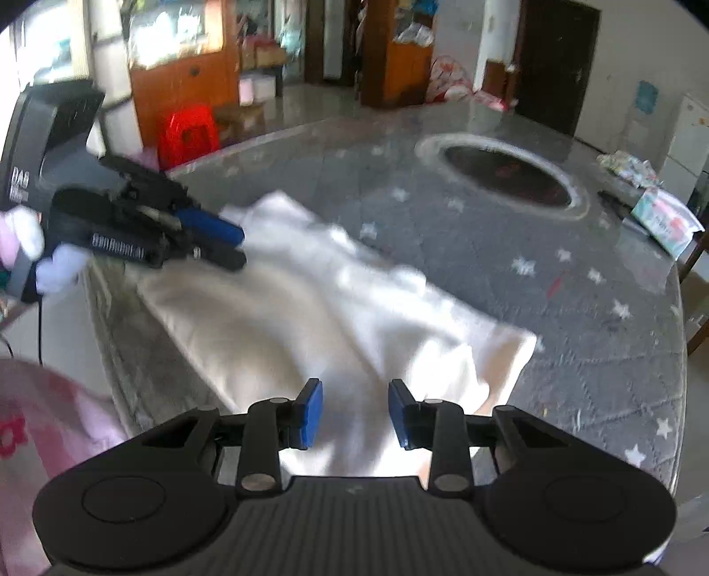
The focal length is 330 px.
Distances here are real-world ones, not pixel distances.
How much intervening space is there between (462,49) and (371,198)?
12.273ft

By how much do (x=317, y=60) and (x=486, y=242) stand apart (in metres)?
5.021

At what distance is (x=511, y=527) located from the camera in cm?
4.1

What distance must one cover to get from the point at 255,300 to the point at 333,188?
0.218 metres

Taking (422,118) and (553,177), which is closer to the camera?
(553,177)

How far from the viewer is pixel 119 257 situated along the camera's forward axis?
153 mm

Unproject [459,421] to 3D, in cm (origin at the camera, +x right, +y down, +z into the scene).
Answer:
(2.8, 3.0, 7.9)

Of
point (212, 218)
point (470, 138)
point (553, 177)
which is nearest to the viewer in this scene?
point (212, 218)

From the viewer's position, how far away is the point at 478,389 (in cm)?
16.5

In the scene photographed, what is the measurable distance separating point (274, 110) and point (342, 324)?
3.630 m

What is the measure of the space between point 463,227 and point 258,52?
4052 mm

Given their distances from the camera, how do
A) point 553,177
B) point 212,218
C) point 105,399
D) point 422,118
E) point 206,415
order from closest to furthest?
1. point 206,415
2. point 105,399
3. point 212,218
4. point 553,177
5. point 422,118

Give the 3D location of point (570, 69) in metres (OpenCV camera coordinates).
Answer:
(2.671, -2.931, 2.594)

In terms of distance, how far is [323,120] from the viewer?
2.730m

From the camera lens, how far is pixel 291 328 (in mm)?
193

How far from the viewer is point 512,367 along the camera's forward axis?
187 mm

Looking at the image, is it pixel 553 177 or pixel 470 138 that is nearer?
pixel 553 177

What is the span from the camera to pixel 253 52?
9.373ft

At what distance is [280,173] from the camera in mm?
400

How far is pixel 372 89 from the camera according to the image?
2.922 metres

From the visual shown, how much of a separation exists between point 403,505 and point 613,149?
4.608 metres

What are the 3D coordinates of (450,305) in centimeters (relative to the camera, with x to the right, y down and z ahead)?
(6.7, 0.0, 22.2)

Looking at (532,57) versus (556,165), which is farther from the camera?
(532,57)
